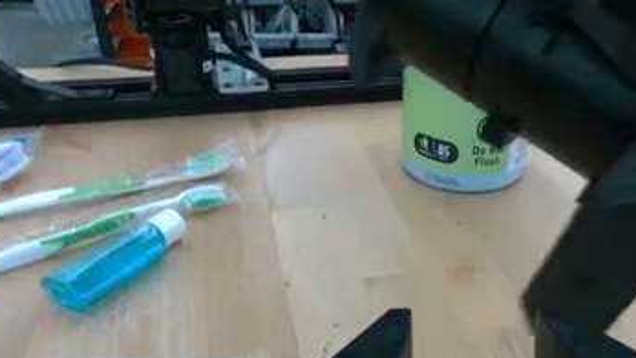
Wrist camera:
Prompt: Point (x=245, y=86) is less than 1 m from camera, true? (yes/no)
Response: Yes.

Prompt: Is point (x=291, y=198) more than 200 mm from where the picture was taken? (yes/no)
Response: Yes.

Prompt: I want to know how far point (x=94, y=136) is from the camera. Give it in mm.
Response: Estimated at 598 mm.

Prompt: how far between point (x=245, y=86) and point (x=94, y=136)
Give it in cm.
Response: Somewhere around 15.4 cm.

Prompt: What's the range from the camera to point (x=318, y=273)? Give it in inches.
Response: Somewhere near 15.1 in.

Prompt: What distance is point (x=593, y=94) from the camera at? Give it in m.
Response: It's about 0.172 m away.

